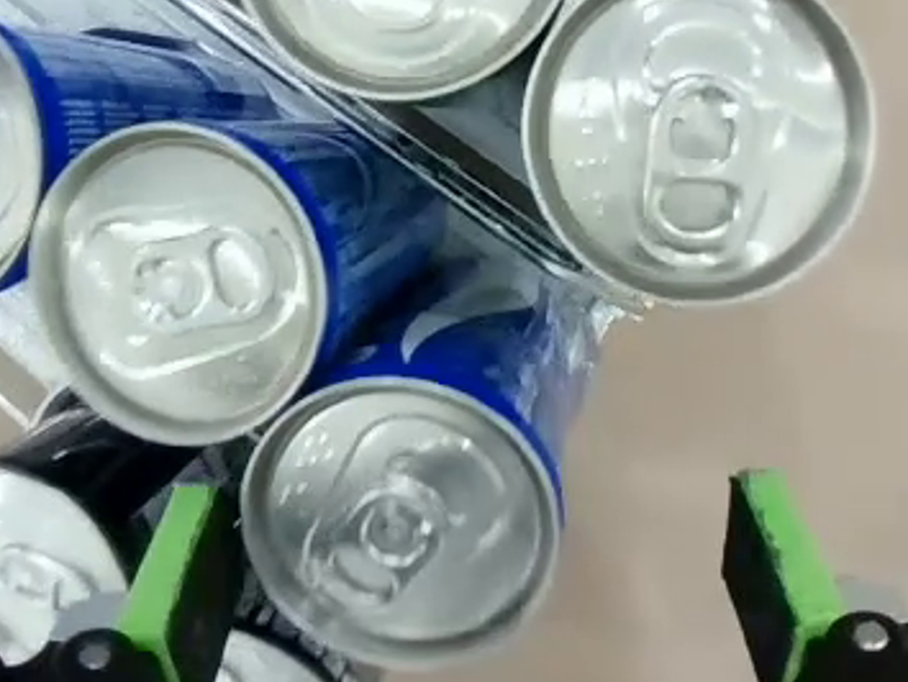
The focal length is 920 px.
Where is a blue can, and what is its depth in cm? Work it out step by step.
Location: (209, 262)
Endpoints: (106, 142), (328, 363)
Size in the image = sqrt((328 - 106)**2 + (363 - 142)**2) = 313 px
True size ~ 5.0 cm
Depth = focal length * true size / size in the image = 920 * 5.0 / 313 = 14.7 cm
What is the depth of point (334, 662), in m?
0.17
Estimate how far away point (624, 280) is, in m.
0.14
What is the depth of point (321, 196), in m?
0.15
